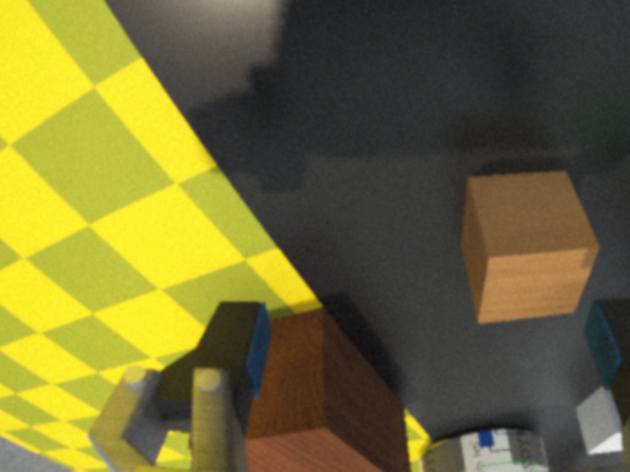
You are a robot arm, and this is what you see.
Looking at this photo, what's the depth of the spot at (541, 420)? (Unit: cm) 26.3 cm.
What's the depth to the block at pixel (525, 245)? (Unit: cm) 11.8 cm.
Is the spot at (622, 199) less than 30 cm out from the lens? Yes.
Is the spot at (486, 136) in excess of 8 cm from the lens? Yes.
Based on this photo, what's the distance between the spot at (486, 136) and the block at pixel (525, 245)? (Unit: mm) 29 mm.
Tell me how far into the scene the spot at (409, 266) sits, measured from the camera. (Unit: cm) 16.3 cm.
